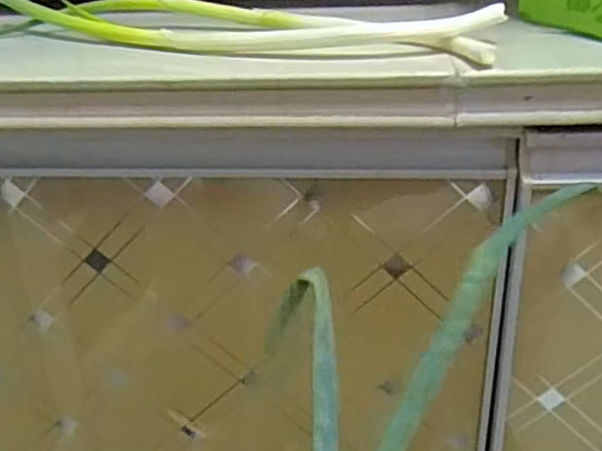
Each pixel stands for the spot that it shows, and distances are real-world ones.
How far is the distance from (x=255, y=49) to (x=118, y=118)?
9.9 cm

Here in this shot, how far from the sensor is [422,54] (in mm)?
430

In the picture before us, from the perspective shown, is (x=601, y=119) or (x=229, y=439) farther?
(x=229, y=439)

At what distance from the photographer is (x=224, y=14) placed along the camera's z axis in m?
0.49

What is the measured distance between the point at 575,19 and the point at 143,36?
0.888 feet

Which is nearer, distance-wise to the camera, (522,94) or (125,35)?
(522,94)

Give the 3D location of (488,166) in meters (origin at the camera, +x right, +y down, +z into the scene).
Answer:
(0.116, -0.037, 0.441)

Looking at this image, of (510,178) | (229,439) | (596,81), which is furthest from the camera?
(229,439)

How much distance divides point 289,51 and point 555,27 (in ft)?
0.56

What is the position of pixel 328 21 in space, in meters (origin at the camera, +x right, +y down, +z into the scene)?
(0.018, -0.135, 0.468)

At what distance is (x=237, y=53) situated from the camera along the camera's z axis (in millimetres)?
454

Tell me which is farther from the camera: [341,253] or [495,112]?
[341,253]

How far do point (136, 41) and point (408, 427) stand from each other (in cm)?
29.5

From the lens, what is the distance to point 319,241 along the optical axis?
2.283ft

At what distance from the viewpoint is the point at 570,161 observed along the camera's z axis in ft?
1.43

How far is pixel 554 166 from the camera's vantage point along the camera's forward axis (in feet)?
1.44

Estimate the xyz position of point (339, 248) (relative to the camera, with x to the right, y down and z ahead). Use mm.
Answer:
(38, 23, 697)

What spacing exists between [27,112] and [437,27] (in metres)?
0.26

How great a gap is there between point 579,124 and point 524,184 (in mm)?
52

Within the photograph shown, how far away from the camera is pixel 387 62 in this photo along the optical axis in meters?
0.44

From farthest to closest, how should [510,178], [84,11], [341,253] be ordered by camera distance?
1. [341,253]
2. [84,11]
3. [510,178]

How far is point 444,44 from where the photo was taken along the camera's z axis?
42.1 cm

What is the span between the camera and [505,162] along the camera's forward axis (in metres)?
0.44
